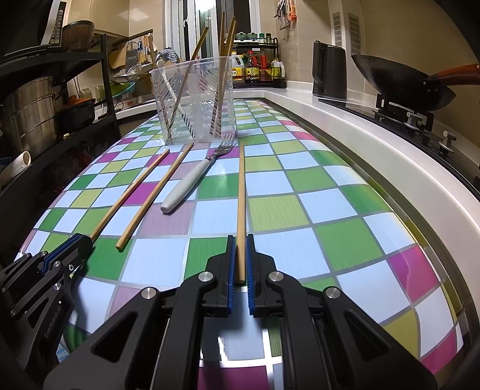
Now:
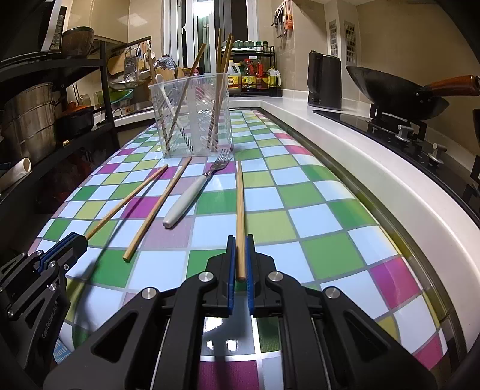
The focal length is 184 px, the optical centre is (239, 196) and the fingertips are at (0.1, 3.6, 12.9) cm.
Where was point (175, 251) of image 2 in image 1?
[173, 239]
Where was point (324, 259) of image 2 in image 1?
[340, 247]
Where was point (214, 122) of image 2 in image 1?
[218, 107]
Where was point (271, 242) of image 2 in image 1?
[281, 228]
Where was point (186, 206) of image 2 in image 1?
[186, 190]
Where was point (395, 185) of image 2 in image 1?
[409, 170]
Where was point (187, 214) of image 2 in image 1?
[187, 199]
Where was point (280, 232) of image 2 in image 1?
[290, 218]
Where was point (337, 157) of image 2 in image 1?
[346, 143]
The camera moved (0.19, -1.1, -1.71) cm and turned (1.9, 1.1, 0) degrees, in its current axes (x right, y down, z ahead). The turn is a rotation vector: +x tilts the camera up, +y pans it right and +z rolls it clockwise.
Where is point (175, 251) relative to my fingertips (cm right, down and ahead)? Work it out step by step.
Same point in image 1: (173, 239)
Lens distortion: small
Corrected for the turn = (173, 239) rotated by (-1.9, -1.1, 0) degrees = (168, 246)
Shift in x = 168 - 175 = -7 px, too small to triangulate
Depth ≈ 15.6 cm
Right of the camera ≈ -5.9 cm
Down from the camera ≈ 5.0 cm
From the fingertips = (right, down, depth) - fingertips = (-5.9, 5.0, 15.6) - (0.1, 3.6, 12.9) = (-6.0, 1.4, 2.7) cm
Would closing now pinch that exact spot? no
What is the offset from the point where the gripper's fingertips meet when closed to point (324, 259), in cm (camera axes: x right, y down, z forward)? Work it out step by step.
Same point in image 1: (340, 247)
Lens distortion: too large to triangulate
Depth ≈ 13.8 cm
Right of the camera ≈ 7.2 cm
Down from the camera ≈ 5.3 cm
From the fingertips = (right, down, depth) - fingertips = (7.2, 5.3, 13.8) - (0.1, 3.6, 12.9) = (7.1, 1.7, 0.9) cm
Would closing now pinch that exact spot? no
